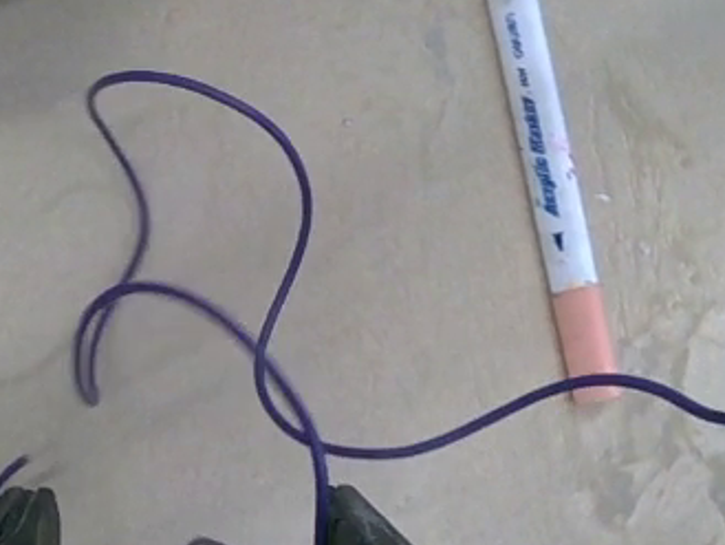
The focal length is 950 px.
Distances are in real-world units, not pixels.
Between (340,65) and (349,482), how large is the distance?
10.6 cm

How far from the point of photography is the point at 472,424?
24.6cm

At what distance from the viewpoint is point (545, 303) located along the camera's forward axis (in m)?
0.264

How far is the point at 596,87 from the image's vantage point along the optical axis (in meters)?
0.286

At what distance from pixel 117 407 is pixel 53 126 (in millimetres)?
65

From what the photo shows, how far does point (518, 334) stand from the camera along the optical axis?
258 millimetres

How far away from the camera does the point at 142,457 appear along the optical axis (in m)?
0.206

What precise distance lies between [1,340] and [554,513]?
0.484 ft

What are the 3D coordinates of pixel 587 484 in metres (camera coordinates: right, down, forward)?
(0.059, 0.057, 0.259)

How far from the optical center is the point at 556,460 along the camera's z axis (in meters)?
0.256

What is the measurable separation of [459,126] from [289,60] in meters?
0.050

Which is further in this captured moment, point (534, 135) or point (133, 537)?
point (534, 135)

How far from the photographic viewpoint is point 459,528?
0.783 ft

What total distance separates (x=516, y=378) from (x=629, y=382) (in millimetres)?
35

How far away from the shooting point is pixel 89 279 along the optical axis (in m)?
0.208

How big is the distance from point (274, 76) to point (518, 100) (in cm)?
6.8

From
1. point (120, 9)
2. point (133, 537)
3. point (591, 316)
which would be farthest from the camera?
point (591, 316)

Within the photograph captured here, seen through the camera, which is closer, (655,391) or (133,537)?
(133,537)

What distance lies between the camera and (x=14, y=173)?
20.5 cm

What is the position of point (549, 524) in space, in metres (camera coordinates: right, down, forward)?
(0.048, 0.066, 0.251)

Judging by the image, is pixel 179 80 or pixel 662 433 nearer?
pixel 179 80

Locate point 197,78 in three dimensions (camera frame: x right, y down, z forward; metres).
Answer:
(-0.040, -0.047, 0.230)

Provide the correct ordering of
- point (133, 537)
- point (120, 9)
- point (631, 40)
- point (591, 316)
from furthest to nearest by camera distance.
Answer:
point (631, 40) → point (591, 316) → point (120, 9) → point (133, 537)
